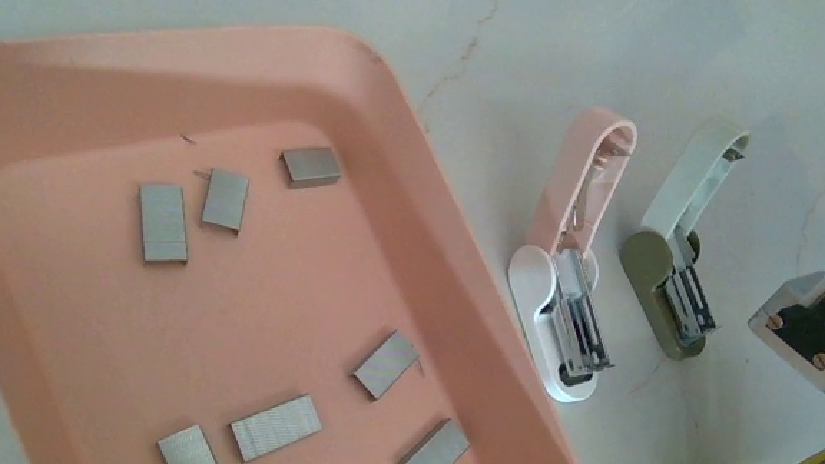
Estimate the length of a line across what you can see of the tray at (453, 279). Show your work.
Real span: about 13.9 cm
Opposite edges: (15, 430), (474, 245)
Span in the image = sqrt((474 - 15)^2 + (430 - 245)^2) = 495 px
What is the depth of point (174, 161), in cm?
18.6
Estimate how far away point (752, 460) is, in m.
0.283
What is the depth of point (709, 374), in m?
0.286
